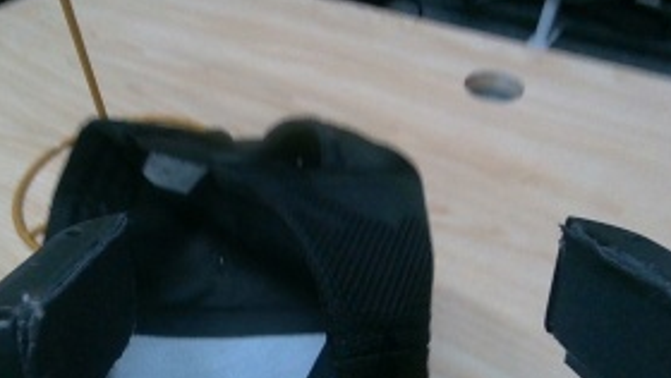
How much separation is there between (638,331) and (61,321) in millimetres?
79

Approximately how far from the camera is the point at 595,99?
458 millimetres

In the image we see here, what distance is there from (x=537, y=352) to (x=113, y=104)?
381 mm

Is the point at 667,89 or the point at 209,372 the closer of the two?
the point at 209,372

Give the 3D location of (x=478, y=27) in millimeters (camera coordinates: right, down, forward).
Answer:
(478, -547, 1853)

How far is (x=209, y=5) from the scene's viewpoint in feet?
1.942

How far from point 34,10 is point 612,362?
683 millimetres

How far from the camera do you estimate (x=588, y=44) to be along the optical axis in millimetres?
1804

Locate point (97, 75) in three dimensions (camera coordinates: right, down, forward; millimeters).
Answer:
(-227, -108, 482)

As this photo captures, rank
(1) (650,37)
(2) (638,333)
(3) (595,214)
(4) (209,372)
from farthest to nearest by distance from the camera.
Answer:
(1) (650,37), (3) (595,214), (4) (209,372), (2) (638,333)

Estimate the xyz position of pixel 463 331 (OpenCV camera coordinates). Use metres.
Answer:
(0.070, 0.079, 0.288)

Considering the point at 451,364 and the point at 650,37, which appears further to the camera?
the point at 650,37

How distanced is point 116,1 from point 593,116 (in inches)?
20.42

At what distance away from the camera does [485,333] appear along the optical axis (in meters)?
0.288

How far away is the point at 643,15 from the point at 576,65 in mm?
1749

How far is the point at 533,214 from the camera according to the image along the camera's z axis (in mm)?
356

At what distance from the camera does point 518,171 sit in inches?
15.28

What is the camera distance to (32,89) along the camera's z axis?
463mm

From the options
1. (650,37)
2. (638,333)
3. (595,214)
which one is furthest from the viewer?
(650,37)

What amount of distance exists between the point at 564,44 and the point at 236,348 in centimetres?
180.8

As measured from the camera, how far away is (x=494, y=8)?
1963 millimetres

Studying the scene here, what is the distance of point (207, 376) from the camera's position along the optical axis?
0.848ft

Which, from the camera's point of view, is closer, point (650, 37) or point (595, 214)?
point (595, 214)
